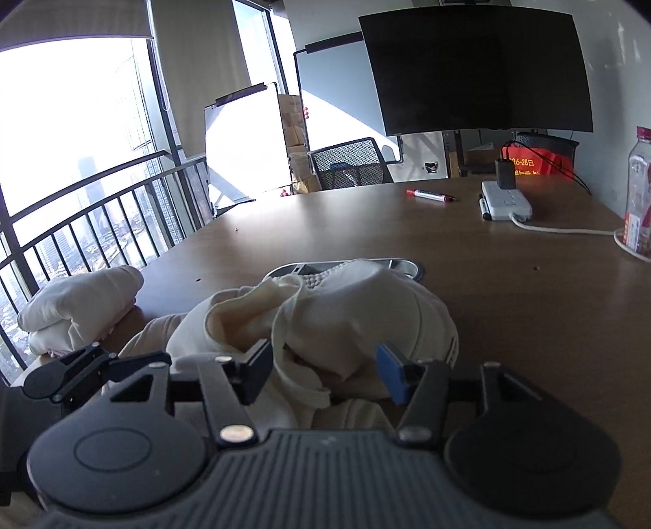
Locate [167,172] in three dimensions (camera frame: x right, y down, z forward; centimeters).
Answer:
(-118.2, -81.1, 197.0)

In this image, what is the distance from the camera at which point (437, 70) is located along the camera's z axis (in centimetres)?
136.9

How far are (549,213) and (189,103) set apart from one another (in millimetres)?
2736

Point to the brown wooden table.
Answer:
[468,285]

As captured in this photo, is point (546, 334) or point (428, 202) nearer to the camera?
point (546, 334)

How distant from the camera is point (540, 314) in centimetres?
21.4

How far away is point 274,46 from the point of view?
3188mm

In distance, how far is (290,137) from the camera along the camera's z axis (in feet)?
7.090

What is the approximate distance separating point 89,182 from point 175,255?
1.600m

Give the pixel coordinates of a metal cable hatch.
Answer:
[401, 265]

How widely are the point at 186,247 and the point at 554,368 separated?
776mm

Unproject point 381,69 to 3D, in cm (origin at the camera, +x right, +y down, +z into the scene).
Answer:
(34.0, -125.5, 147.0)

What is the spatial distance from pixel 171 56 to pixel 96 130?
0.944 metres

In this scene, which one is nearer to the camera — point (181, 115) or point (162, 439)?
point (162, 439)

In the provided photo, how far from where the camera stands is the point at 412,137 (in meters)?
1.844

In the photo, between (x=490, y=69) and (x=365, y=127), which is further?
(x=365, y=127)

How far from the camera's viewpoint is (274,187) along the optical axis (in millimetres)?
2103

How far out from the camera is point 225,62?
2443 millimetres

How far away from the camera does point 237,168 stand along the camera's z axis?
2144mm
